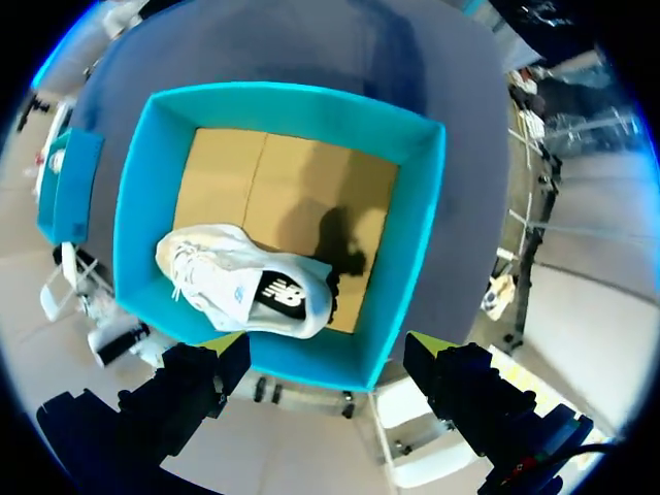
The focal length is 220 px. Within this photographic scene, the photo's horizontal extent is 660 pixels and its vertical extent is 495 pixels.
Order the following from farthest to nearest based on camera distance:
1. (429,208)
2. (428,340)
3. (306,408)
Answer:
1. (306,408)
2. (429,208)
3. (428,340)

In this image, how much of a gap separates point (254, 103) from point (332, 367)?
331 mm

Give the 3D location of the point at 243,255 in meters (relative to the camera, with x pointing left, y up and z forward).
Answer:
(0.100, -0.004, 0.244)

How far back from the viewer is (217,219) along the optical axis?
31.9 centimetres

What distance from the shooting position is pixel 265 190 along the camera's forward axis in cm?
31.3

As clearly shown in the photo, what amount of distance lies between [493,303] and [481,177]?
1.095m

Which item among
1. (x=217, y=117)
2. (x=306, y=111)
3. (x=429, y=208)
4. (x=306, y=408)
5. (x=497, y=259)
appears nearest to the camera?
(x=429, y=208)

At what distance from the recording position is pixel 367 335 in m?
0.264

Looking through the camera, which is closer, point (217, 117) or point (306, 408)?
point (217, 117)

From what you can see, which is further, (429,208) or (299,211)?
(299,211)

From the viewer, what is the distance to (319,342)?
29.1 centimetres

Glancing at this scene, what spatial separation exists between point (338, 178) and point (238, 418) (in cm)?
142.8

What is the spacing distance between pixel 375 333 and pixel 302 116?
0.899 feet

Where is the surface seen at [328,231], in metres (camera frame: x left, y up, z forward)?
(0.000, 0.030, 0.321)

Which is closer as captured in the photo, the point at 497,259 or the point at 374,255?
the point at 374,255

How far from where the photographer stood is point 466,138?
0.977ft

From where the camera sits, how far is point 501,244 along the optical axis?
108.5 cm

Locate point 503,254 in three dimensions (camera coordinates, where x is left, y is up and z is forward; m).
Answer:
(-1.137, -0.013, 1.078)

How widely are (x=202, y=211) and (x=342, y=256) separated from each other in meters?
0.243

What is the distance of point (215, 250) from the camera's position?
10.14 inches

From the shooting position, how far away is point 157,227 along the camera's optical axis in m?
0.277

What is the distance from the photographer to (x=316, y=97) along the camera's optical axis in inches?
6.99

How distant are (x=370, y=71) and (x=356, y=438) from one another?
64.43 inches
